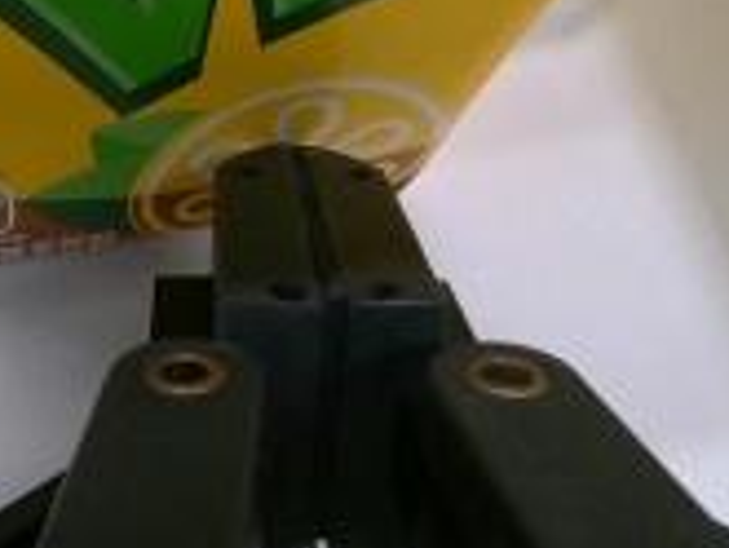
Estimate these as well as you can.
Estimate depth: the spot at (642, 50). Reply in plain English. I'd estimate 0.146 m.
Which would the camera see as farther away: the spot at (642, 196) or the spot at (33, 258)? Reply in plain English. The spot at (642, 196), by depth.
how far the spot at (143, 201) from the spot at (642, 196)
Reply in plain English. Looks like 0.074 m.
